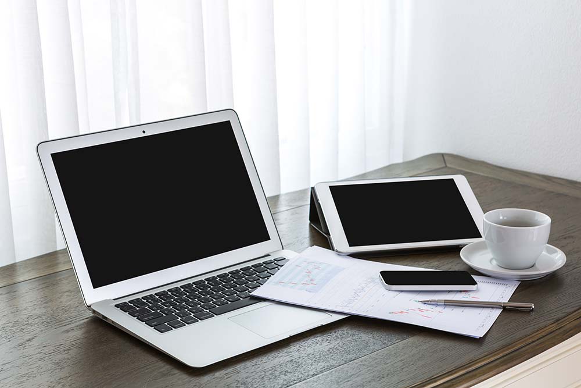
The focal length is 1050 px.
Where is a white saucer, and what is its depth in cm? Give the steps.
Pixel: (495, 270)
Opposite edges: (462, 259), (562, 265)
Size in the image = √((562 - 462)² + (265 - 259)²) = 100 px
Physical size ≈ 13.2 cm
Distance = focal length × physical size / size in the image = 1050 × 13.2 / 100 = 138.6 cm
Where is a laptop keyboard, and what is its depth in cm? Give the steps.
Pixel: (202, 296)
Opposite edges: (135, 317), (286, 263)
Size in the image = √((286 - 135)² + (317 - 263)²) = 160 px
Physical size ≈ 20.1 cm
Distance = focal length × physical size / size in the image = 1050 × 20.1 / 160 = 131.9 cm
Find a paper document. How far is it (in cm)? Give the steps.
Pixel: (375, 300)
Opposite edges: (268, 279), (498, 312)
Size in the image = √((498 - 268)² + (312 - 279)²) = 232 px
Physical size ≈ 29.1 cm
Distance = focal length × physical size / size in the image = 1050 × 29.1 / 232 = 131.7 cm
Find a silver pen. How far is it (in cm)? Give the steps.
Pixel: (481, 303)
Opposite edges: (420, 300), (533, 307)
Size in the image = √((533 - 420)² + (307 - 300)²) = 113 px
Physical size ≈ 13.7 cm
Distance = focal length × physical size / size in the image = 1050 × 13.7 / 113 = 127.3 cm
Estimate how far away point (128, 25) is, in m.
1.728
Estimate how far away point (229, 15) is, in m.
1.859
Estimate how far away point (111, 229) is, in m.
1.345
